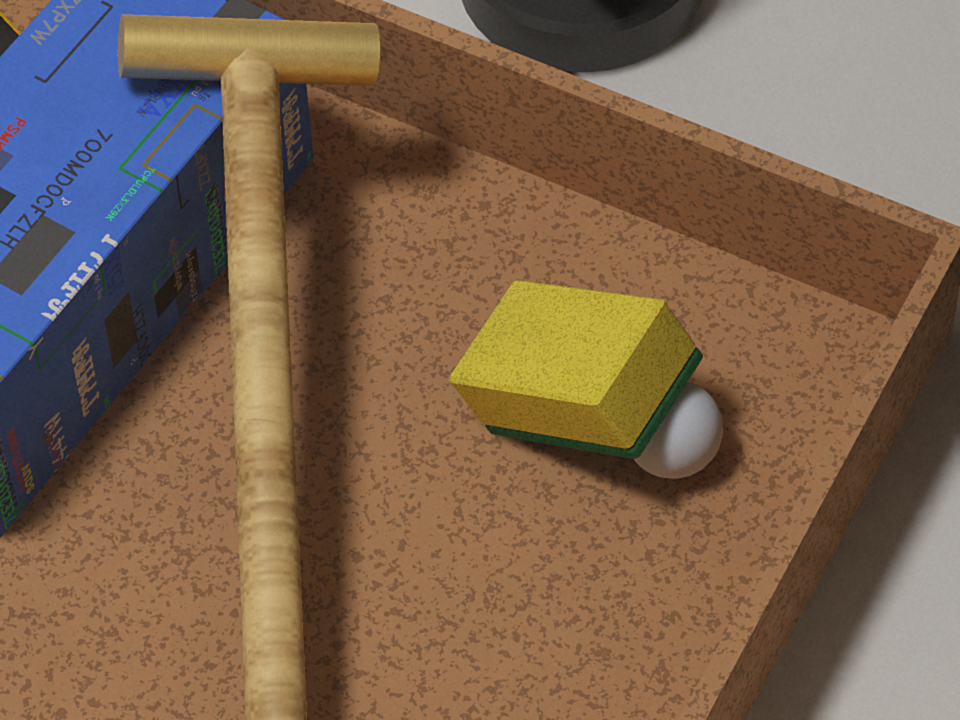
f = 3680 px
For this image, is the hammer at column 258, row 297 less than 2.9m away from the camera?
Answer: yes
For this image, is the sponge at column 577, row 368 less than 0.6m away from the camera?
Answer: no
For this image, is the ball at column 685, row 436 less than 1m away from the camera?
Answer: no
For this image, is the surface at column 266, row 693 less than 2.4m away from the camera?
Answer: yes
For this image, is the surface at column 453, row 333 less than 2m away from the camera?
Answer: yes
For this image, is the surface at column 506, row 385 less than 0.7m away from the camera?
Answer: no
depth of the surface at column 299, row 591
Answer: 1.49m
